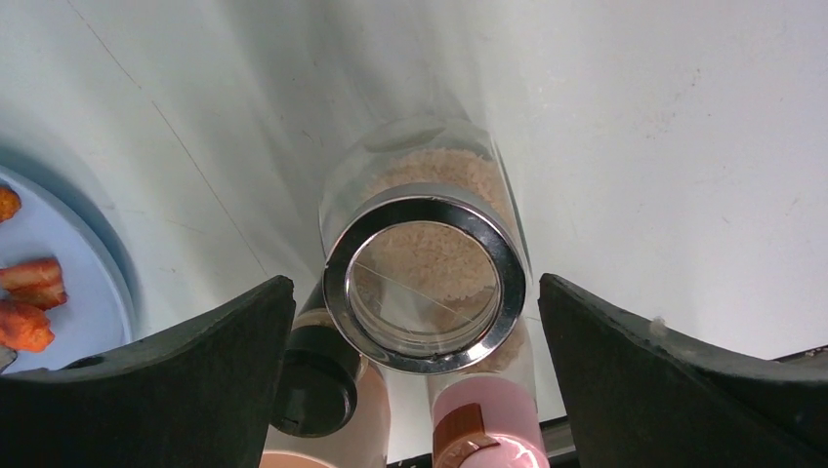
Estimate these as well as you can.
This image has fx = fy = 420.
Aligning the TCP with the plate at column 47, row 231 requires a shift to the left.
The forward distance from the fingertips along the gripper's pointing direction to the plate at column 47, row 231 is 0.081 metres.
